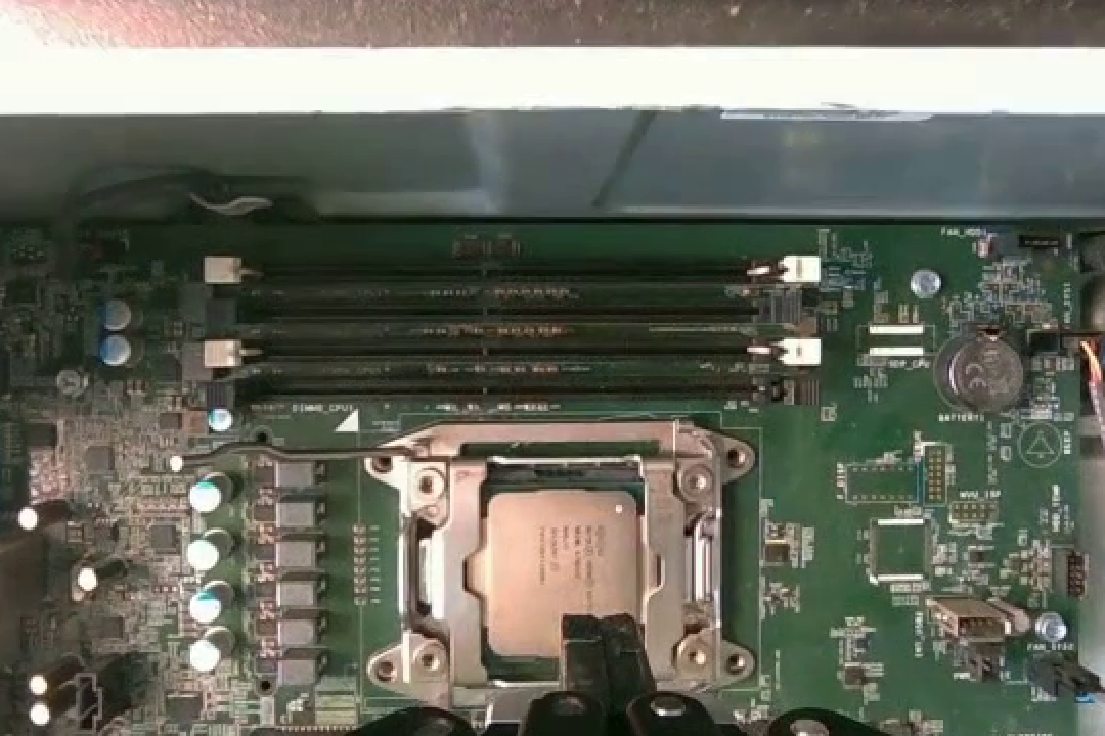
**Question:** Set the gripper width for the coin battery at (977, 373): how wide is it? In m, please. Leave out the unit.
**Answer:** 0.023

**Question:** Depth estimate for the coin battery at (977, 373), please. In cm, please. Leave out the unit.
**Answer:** 21.4

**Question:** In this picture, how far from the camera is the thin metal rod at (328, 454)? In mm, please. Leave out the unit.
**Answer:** 194

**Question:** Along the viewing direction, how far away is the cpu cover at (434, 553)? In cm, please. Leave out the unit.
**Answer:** 20.8

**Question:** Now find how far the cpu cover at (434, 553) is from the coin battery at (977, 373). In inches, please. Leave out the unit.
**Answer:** 5.9

